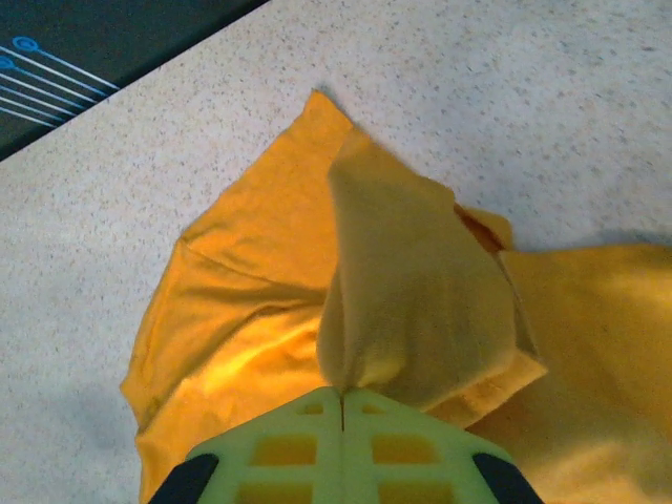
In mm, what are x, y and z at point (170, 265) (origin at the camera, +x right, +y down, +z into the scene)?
(-156, 8, 383)

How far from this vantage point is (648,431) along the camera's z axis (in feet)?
0.71

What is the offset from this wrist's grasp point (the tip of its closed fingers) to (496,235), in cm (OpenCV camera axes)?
(10.1, -4.8, 17.3)

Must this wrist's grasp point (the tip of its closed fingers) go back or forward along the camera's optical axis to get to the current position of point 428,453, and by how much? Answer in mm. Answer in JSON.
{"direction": "back", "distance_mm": 25}

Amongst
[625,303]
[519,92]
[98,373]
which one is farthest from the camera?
[98,373]

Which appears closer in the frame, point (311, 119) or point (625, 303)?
point (625, 303)

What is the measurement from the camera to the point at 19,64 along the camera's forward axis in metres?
0.37

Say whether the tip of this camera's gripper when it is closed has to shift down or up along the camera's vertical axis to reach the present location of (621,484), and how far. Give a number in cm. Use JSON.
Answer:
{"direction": "down", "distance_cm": 8.4}

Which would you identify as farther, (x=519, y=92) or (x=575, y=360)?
(x=519, y=92)

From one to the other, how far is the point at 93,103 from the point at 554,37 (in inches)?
17.62

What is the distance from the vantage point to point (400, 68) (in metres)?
0.30

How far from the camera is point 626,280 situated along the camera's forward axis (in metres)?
0.24

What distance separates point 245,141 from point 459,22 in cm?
19.2

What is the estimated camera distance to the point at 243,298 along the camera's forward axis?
0.35 m

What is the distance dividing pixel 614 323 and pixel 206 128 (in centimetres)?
35.1

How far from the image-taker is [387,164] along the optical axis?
0.30 meters

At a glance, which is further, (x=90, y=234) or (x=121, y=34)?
(x=90, y=234)

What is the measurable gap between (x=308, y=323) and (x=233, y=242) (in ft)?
0.34

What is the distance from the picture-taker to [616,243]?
0.804ft

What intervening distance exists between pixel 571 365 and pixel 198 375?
27.9cm

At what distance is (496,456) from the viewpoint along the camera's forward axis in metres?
0.06

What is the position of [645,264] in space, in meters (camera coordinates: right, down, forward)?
(0.176, 0.004, 0.233)

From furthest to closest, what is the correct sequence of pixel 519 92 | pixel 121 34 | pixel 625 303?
1. pixel 121 34
2. pixel 519 92
3. pixel 625 303

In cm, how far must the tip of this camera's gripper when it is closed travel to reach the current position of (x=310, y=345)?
22.9

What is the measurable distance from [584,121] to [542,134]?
2.4 cm

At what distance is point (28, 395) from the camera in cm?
47.4

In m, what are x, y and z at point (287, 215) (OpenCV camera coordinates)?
(-0.041, -0.033, 0.336)
